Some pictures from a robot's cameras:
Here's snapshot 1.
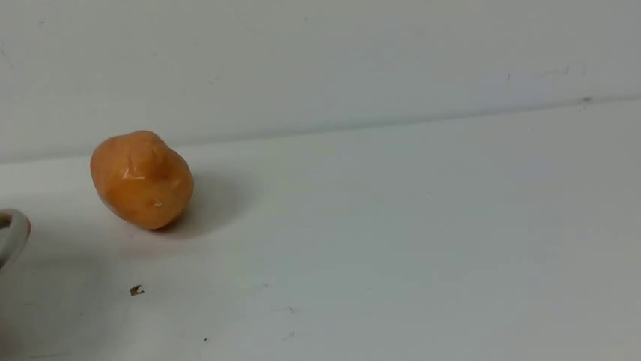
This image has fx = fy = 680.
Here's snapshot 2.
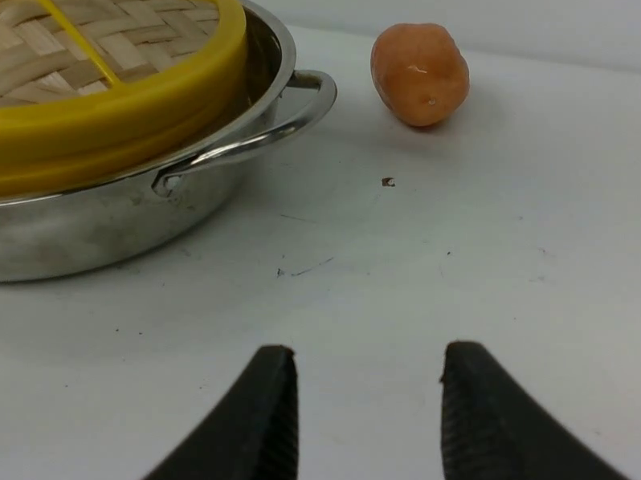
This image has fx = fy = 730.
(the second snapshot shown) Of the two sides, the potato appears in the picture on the right.
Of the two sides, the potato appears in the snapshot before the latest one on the left.
